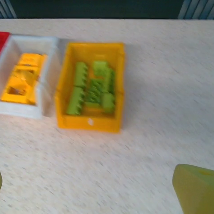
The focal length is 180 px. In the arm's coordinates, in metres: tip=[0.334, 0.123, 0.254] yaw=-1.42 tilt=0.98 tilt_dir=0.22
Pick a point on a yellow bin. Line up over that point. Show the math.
Yellow bin: pixel (90, 122)
Going straight down, the gripper lands at: (101, 196)
Error right in the image ≈ -0.013 m
Error up in the image ≈ 0.122 m
Image right, in the arm's axes = (cos(yaw), sin(yaw)) = (cos(-1.42), sin(-1.42)) = (0.150, -0.989)
Image up, in the arm's axes = (-sin(yaw), cos(yaw)) = (0.989, 0.150)
Move = error right * image right + error up * image up = -0.013 * (0.150, -0.989) + 0.122 * (0.989, 0.150) = (0.119, 0.031) m
Goal = tip + move = (0.334, 0.123) + (0.119, 0.031) = (0.453, 0.154) m
Length of the move = sqrt(0.119^2 + 0.031^2) = 0.123 m
Lined up before moving (within 0.02 m)? 0.123 >= 0.02, so no
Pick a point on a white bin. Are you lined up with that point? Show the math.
White bin: pixel (16, 109)
Going straight down, the gripper lands at: (101, 196)
Error right in the image ≈ -0.164 m
Error up in the image ≈ 0.160 m
Image right, in the arm's axes = (cos(yaw), sin(yaw)) = (cos(-1.42), sin(-1.42)) = (0.150, -0.989)
Image up, in the arm's axes = (-sin(yaw), cos(yaw)) = (0.989, 0.150)
Move = error right * image right + error up * image up = -0.164 * (0.150, -0.989) + 0.160 * (0.989, 0.150) = (0.134, 0.186) m
Goal = tip + move = (0.334, 0.123) + (0.134, 0.186) = (0.468, 0.309) m
Length of the move = sqrt(0.134^2 + 0.186^2) = 0.229 m
Lined up (within 0.02 m)? 0.229 >= 0.02, so no
